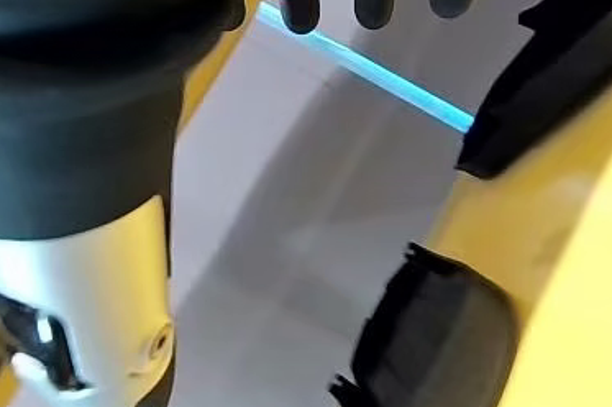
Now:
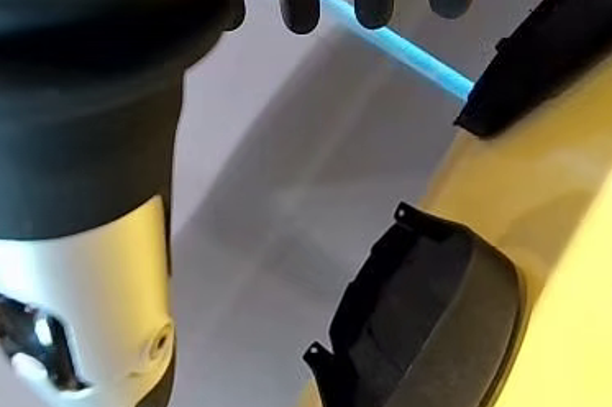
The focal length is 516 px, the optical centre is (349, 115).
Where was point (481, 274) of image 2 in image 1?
[479, 307]
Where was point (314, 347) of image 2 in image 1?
[338, 379]
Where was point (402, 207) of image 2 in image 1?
[412, 246]
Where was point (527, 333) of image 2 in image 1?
[521, 357]
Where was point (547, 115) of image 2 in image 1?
[534, 158]
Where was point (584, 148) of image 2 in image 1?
[564, 190]
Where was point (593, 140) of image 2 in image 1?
[570, 183]
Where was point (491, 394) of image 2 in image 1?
out of view
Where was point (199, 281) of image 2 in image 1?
[219, 323]
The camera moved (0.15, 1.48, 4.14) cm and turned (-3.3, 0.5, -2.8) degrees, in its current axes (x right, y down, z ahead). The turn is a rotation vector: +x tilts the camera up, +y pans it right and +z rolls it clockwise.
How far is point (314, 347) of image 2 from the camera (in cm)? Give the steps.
In image 1: (338, 379)
Lens distortion: small
Without the rotation = (338, 379) rotated by (3.3, -0.5, 2.8) degrees = (322, 342)
Parallax in x = 322 - 314 = 8 px, too small to triangulate
Depth ≈ 30.5 cm
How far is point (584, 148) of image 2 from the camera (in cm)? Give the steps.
In image 1: (564, 190)
Lens distortion: small
Without the rotation = (564, 190) rotated by (3.3, -0.5, 2.8) degrees = (554, 170)
Parallax in x = 554 - 584 = -30 px
Pixels from centre = 554 - 349 = 205 px
Depth = (focal length · move right - pixels from centre · move ahead) / parallax = (516 · 0.15 - 205 · 4.14) / (-30) = (77.4 - 848.7) / (-30) = -771.3 / (-30) = 25.7 cm
